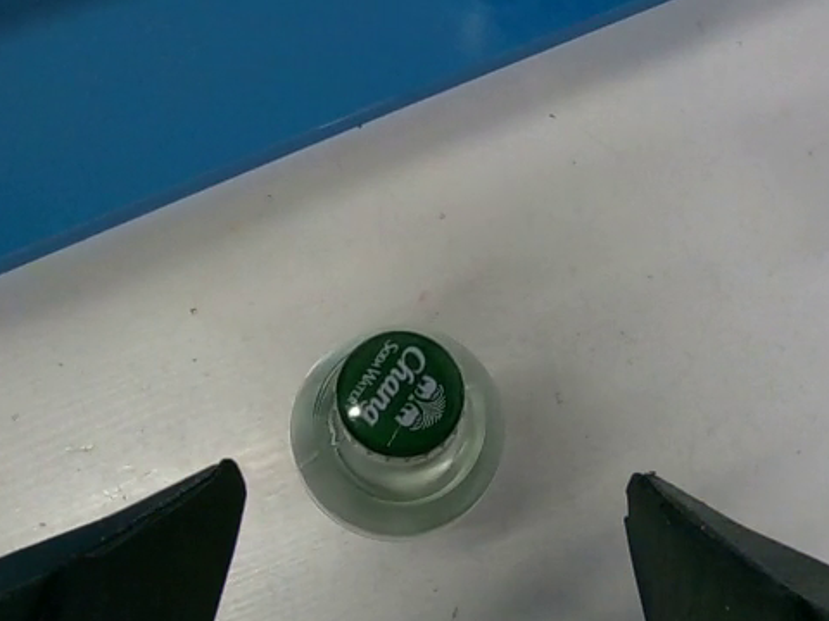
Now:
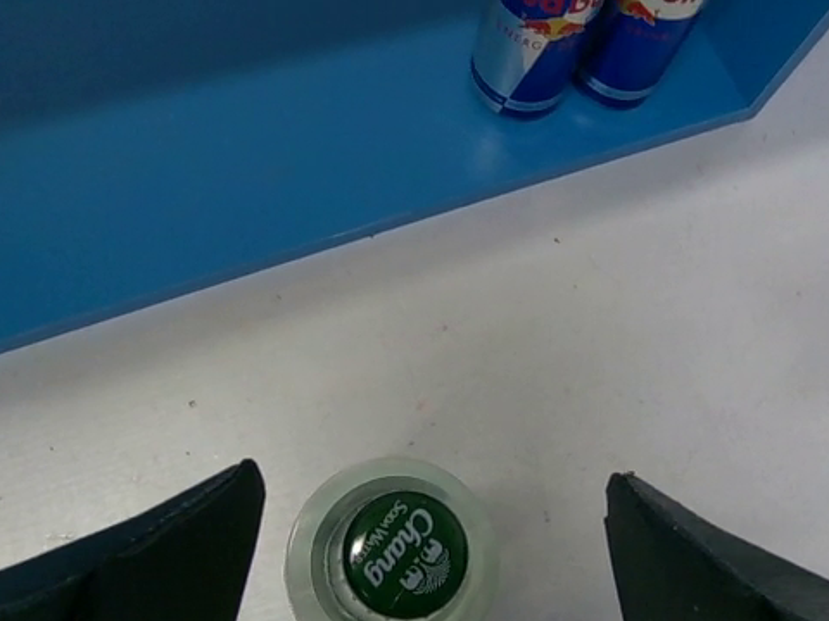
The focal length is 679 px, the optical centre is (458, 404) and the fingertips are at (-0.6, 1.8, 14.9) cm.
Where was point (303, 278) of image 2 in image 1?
[292, 175]
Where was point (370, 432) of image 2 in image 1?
[374, 325]
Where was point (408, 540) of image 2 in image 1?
[401, 378]
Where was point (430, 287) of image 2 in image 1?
[424, 174]
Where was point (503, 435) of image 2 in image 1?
[509, 319]
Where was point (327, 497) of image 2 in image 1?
[325, 366]
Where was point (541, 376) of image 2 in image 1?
[545, 258]
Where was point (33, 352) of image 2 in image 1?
[30, 270]
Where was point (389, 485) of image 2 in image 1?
[381, 333]
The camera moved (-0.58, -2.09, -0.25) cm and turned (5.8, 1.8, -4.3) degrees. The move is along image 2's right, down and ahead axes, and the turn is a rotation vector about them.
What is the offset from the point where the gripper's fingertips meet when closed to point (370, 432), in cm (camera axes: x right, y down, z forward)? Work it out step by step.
Match in image 1: (374, 325)
Lens distortion: small
Without the rotation = (374, 325) rotated by (-5.8, -1.8, 4.3) degrees = (357, 387)
Parallax in y = 387 - 432 = -45 px
Pixels from centre = 387 - 404 = -17 px
Depth = (focal length * move down - pixels from centre * move ahead) / parallax = (679 * (-2.09) - (-17) * (-0.25)) / (-45) = (-1419.11 - 4.25) / (-45) = -1423.36 / (-45) = 31.6 cm
Right of the camera = (x - centre x) * depth / focal length = (370 - 458) * 31.6 / 679 = -4.1 cm
Down from the camera = (y - centre y) * depth / focal length = (432 - 404) * 31.6 / 679 = 1.3 cm
Offset = (right, down, depth) - fingertips = (-4.1, 1.3, 31.6) - (-0.6, 1.8, 14.9) = (-3.5, -0.5, 16.7) cm
Between the fingers? no
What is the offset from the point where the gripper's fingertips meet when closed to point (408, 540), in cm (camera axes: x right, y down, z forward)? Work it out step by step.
Match in image 1: (401, 378)
Lens distortion: small
Without the rotation = (401, 378) rotated by (-5.8, -1.8, 4.3) degrees = (379, 442)
Parallax in y = 442 - 540 = -98 px
Pixels from centre = 442 - 404 = 38 px
Depth = (focal length * move down - pixels from centre * move ahead) / parallax = (679 * (-2.09) - 38 * (-0.25)) / (-98) = (-1419.11 - (-9.5)) / (-98) = -1409.61 / (-98) = 14.4 cm
Right of the camera = (x - centre x) * depth / focal length = (408 - 458) * 14.4 / 679 = -1.1 cm
Down from the camera = (y - centre y) * depth / focal length = (540 - 404) * 14.4 / 679 = 2.9 cm
Offset = (right, down, depth) - fingertips = (-1.1, 2.9, 14.4) - (-0.6, 1.8, 14.9) = (-0.5, 1.1, -0.5) cm
Between the fingers? yes
